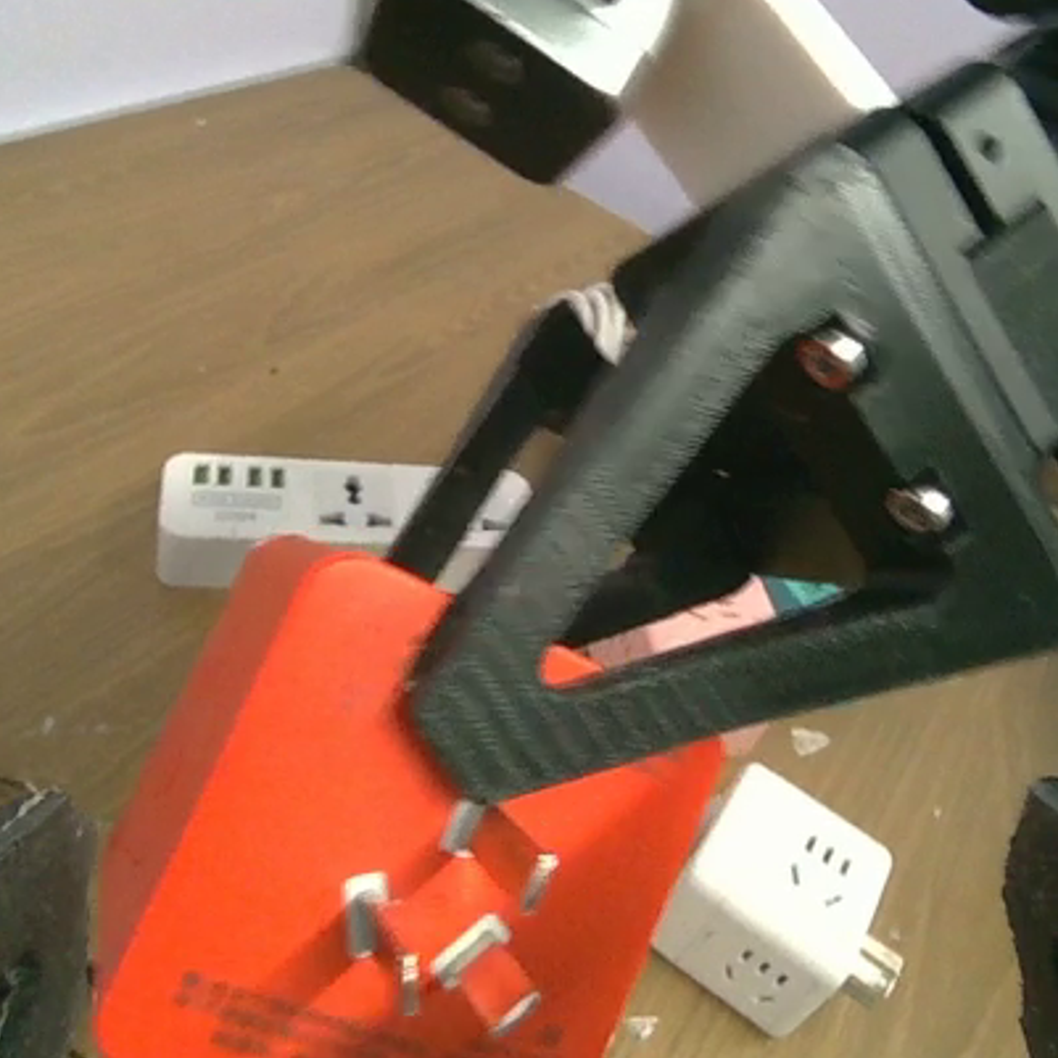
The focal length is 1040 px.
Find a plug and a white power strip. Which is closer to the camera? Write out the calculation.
Plug: at (766, 922), depth: about 31.9 cm
White power strip: at (228, 505), depth: about 42.1 cm
Compare the depths: 31.9 < 42.1
Closer to the camera: plug
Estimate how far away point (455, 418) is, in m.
0.544
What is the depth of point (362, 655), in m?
0.115
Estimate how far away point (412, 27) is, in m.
0.156
